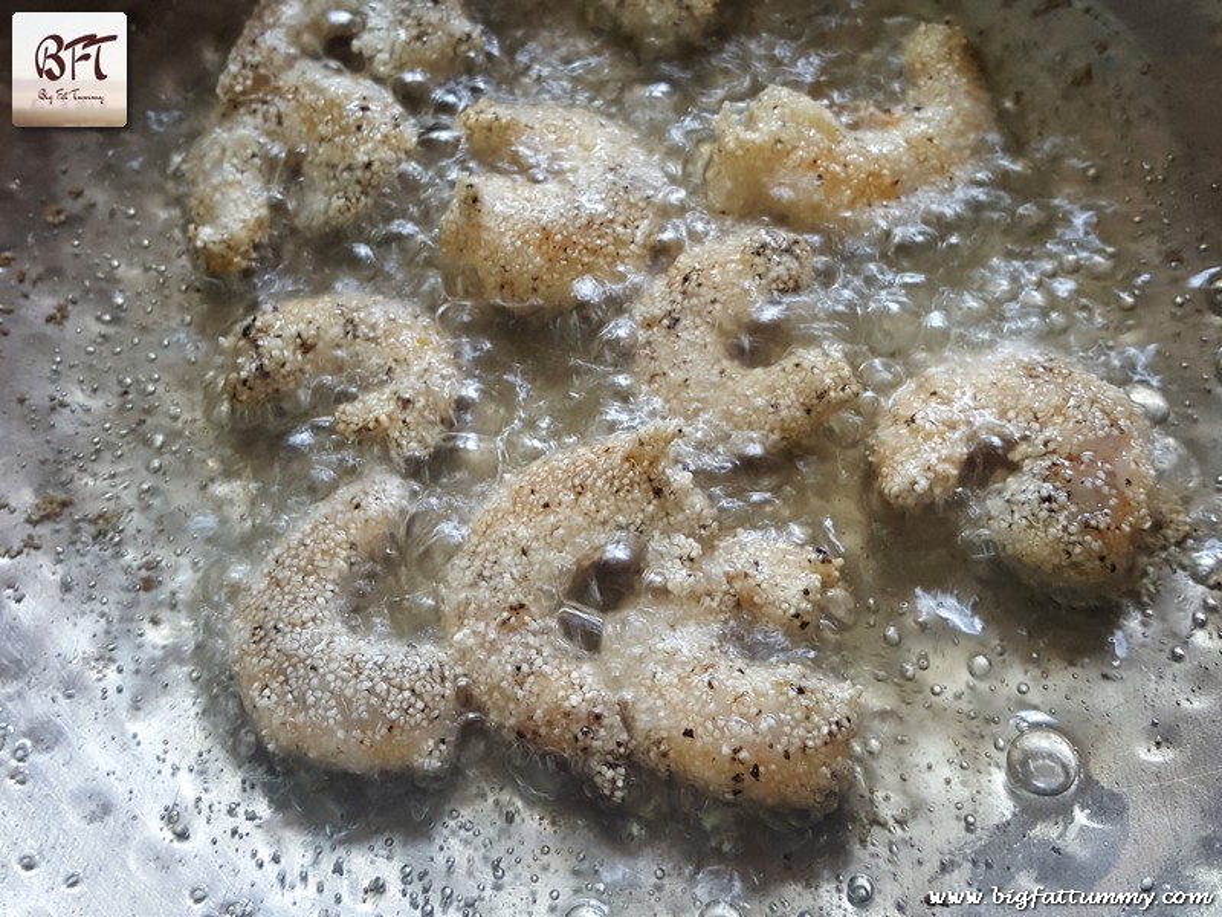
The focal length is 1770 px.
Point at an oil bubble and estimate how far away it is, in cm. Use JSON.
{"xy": [1042, 761], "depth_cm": 28.6}
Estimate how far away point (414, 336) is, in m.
0.308
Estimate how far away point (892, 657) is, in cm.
29.3
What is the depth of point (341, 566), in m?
0.291
